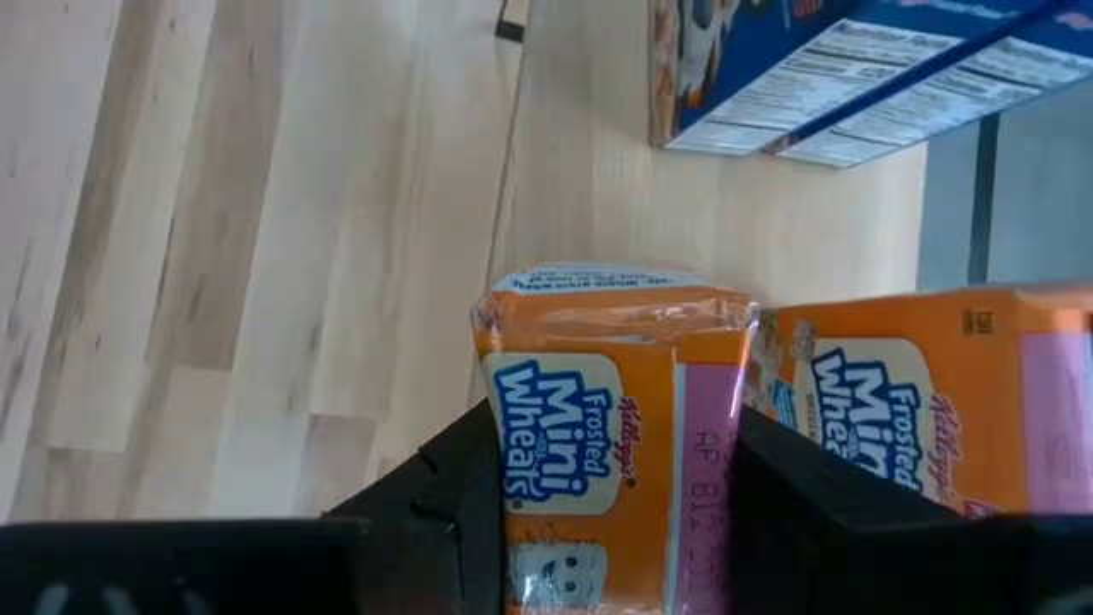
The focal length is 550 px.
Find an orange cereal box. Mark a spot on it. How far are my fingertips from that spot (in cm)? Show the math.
Where the fingertips would meet: pixel (611, 404), depth: about 10.9 cm
Orange cereal box: pixel (612, 342), depth: about 7.4 cm
Ahead = object depth - fingertip depth = 7.4 - 10.9 = -3.5 cm
Right of the fingertips: about -0.3 cm
Down from the fingertips: about -1.4 cm
Straight-line distance = sqrt(ahead^2 + right^2 + down^2) = sqrt((-3.5)^2 + (-0.3)^2 + (-1.4)^2) = 3.8 cm
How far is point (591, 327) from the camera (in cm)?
7.5
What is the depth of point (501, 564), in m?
0.077
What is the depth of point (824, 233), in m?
0.243
